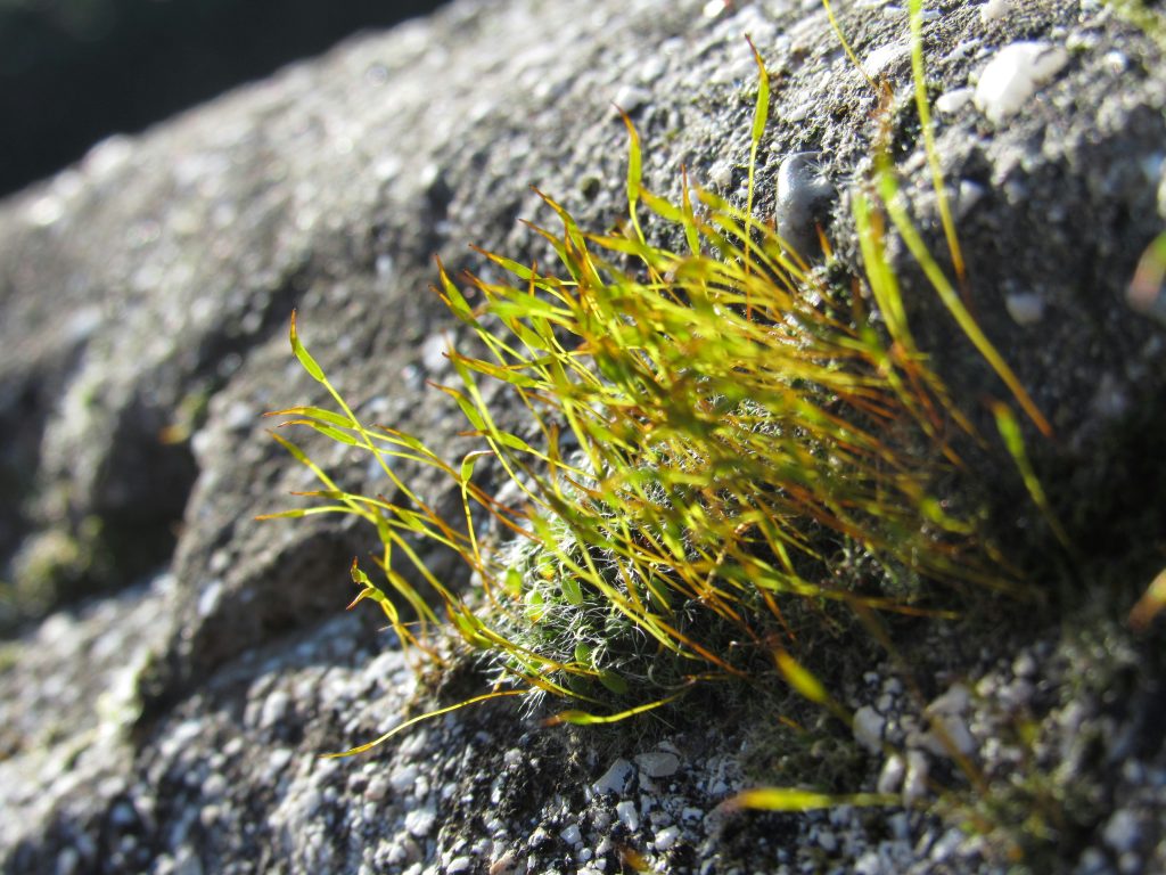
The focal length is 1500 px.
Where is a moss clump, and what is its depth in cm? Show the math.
Location: (687, 455)
Opposite edges: (290, 514), (1002, 361)
Apparent size = √((1002 - 290)² + (514 - 361)²) = 728 px
Actual size ≈ 3.2 cm
Depth = focal length × actual size / apparent size = 1500 × 3.2 / 728 = 6.6 cm
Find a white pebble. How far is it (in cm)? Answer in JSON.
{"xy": [1016, 78], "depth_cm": 6.3}
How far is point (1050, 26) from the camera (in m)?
0.065
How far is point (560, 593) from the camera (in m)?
0.071
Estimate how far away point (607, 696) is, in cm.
6.9
